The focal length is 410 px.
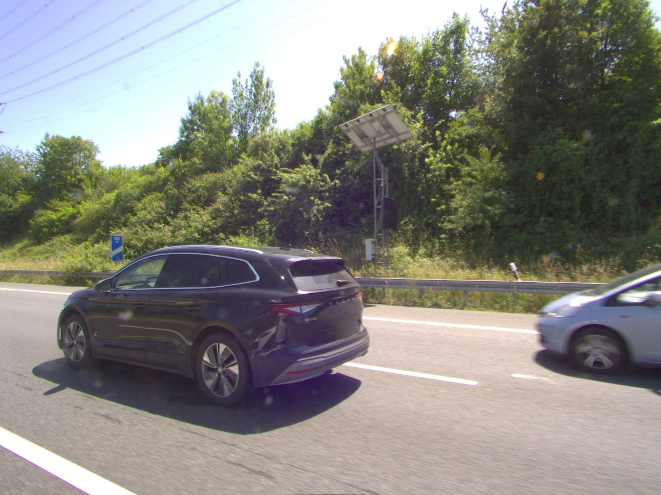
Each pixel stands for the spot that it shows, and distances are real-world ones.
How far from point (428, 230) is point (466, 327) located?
1014 centimetres

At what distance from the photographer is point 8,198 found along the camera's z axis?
1695 inches

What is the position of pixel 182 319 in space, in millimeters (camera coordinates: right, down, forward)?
(-1594, 748, 4361)

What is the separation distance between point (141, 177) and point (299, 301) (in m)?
35.2

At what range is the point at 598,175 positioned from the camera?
14777 mm

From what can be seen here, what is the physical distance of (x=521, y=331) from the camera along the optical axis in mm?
8029

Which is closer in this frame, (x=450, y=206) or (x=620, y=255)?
(x=620, y=255)

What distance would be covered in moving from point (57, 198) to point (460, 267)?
136 ft

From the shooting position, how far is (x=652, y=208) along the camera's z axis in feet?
46.9

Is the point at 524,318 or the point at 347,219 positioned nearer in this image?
the point at 524,318

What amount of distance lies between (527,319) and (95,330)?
914cm

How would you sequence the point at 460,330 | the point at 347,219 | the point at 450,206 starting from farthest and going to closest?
the point at 347,219
the point at 450,206
the point at 460,330

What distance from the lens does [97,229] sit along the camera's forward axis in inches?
1288

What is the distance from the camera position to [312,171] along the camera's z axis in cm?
2024

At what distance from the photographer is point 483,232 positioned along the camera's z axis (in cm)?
1654

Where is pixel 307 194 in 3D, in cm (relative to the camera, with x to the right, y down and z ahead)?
(-115, -257, 2071)

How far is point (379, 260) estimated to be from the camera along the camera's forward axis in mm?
16975

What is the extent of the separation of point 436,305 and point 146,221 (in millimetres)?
21939

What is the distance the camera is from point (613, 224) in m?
14.2

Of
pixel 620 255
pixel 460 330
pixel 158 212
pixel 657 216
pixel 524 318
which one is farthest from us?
pixel 158 212

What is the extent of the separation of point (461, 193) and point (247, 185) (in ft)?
40.4

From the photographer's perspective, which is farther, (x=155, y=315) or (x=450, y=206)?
(x=450, y=206)

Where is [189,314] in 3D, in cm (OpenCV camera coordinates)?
(-149, 69, 429)
